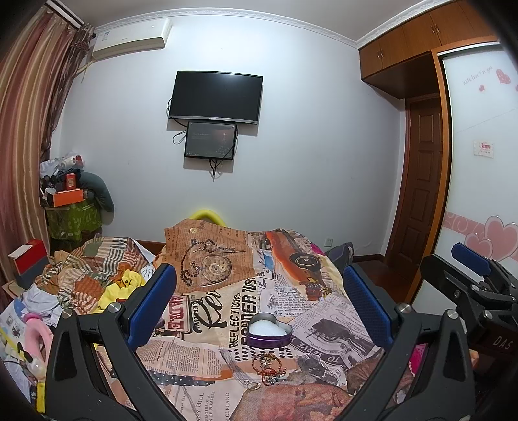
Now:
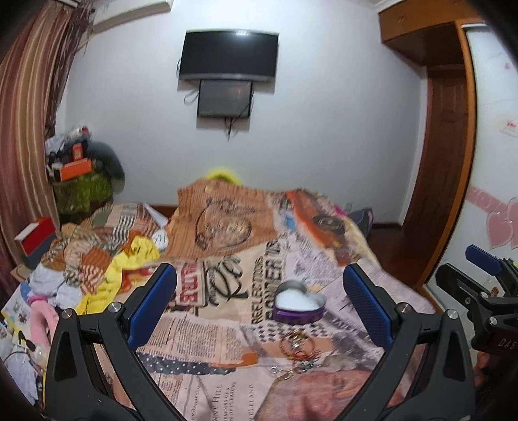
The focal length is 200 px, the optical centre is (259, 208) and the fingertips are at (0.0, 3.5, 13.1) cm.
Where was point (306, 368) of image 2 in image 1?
[273, 381]
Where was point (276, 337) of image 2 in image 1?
[249, 358]
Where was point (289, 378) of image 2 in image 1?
[258, 389]
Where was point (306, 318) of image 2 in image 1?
[275, 343]
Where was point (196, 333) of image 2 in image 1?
[182, 353]
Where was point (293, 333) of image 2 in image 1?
[263, 355]
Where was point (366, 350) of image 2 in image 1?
[328, 368]
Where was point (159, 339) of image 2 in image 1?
[151, 356]
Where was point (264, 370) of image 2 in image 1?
[238, 382]
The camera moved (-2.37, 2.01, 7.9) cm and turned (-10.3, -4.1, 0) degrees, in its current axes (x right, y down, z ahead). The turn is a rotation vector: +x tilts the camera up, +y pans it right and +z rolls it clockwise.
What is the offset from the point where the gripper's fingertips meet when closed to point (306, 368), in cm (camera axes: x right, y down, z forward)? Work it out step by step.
Same point in image 1: (273, 381)
Lens distortion: too large to triangulate
Depth by eye ≈ 20.9 cm
Right of the camera ≈ 6.7 cm
Down from the camera ≈ 22.7 cm
Offset = (right, down, depth) - fingertips = (6.7, 22.7, 20.9) - (0.0, 3.5, 13.1) = (6.7, 19.2, 7.8) cm
Between the fingers? no
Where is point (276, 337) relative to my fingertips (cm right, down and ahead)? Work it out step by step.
Same point in image 1: (249, 358)
Lens distortion: too large to triangulate
Depth by eye ≈ 27.2 cm
Right of the camera ≈ 2.8 cm
Down from the camera ≈ 20.9 cm
Offset = (right, down, depth) - fingertips = (2.8, 20.9, 27.2) - (0.0, 3.5, 13.1) = (2.8, 17.4, 14.1) cm
Between the fingers? no
